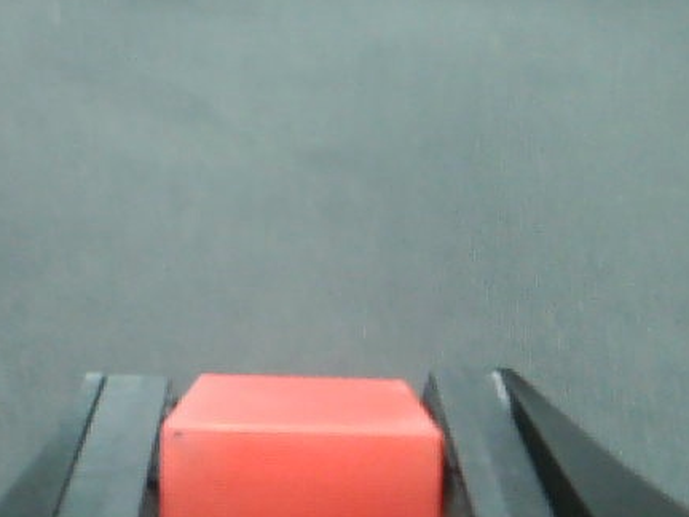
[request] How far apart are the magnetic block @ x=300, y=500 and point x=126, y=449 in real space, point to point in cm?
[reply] 2.2 centimeters
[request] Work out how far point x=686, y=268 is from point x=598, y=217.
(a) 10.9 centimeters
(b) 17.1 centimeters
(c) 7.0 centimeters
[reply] c
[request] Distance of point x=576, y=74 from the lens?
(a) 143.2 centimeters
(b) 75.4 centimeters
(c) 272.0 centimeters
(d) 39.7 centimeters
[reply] b
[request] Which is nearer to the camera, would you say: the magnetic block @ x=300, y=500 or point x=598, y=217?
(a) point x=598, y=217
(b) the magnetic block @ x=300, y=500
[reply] b
